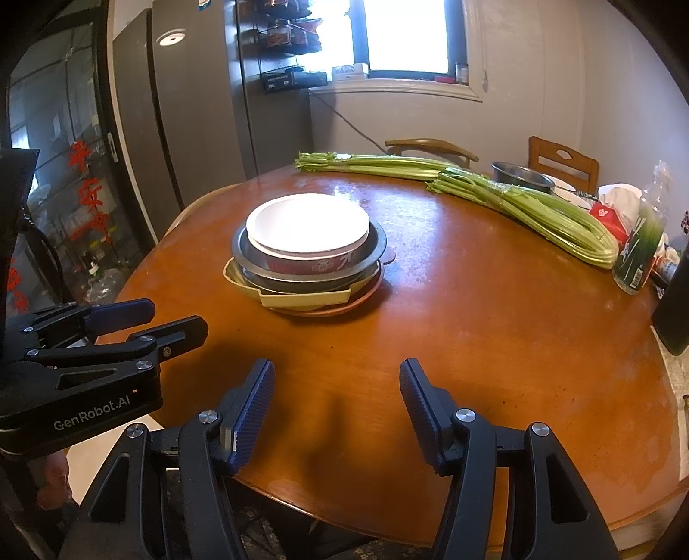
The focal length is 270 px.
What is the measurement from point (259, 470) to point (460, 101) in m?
1.529

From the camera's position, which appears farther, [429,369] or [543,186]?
[543,186]

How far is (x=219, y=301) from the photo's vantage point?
0.284m

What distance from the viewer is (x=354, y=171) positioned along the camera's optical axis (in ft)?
1.969

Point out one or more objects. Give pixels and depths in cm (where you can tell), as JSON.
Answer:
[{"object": "white plate", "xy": [308, 224], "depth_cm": 22.2}, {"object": "pinkish plate", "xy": [366, 297], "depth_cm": 23.3}, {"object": "yellow tray", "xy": [302, 297], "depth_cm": 20.5}, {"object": "steel bowl", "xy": [521, 175]}, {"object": "red patterned bowl", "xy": [319, 263], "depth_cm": 19.7}]

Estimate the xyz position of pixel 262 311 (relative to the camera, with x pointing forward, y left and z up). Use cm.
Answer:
(26.9, 8.1, -1.7)

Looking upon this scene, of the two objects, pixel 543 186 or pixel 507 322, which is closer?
pixel 507 322

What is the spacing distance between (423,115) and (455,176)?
95.5 centimetres

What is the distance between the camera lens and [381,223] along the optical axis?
0.397m

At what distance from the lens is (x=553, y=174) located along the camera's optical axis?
83.8 cm

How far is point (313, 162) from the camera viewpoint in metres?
0.625

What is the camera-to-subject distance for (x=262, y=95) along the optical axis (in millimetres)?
836

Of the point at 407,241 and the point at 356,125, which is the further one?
the point at 356,125

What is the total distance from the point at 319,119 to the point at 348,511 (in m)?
1.613

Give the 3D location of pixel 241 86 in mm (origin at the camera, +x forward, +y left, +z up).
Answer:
(718, 369, 781)

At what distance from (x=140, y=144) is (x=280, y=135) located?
0.807 m

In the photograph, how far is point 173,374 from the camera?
0.693ft

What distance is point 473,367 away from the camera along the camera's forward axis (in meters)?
0.203
